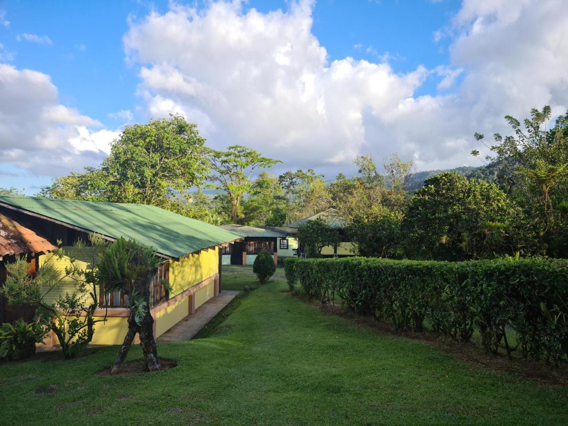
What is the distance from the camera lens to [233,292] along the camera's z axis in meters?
22.0

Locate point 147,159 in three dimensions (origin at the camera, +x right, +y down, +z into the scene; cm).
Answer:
(-1030, -406, 2870)

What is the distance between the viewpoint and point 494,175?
162ft

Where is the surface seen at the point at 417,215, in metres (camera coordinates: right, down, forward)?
(6.08, 0.12, 17.25)

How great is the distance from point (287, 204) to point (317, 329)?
4951cm

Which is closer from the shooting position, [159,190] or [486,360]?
[486,360]

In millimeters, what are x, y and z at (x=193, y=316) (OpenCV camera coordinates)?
(-3838, 4399, 16062)

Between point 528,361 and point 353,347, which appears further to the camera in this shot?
point 353,347

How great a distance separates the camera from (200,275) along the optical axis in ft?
58.2

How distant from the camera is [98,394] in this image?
6531mm

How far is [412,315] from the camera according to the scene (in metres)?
9.20

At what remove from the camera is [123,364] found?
8.20 meters

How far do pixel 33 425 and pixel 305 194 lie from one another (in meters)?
51.7

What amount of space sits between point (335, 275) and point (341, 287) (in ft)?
1.87

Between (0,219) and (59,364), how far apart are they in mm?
4699

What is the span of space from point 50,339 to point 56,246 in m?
2.83

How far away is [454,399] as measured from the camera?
5520 mm

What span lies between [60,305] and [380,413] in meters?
7.71

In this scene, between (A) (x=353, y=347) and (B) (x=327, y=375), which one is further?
(A) (x=353, y=347)

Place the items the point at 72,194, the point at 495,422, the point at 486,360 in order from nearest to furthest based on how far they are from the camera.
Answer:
the point at 495,422 → the point at 486,360 → the point at 72,194

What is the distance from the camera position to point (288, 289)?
19422 millimetres

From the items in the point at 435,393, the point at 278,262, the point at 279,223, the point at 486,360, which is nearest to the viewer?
the point at 435,393

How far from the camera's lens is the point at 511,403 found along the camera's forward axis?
209 inches
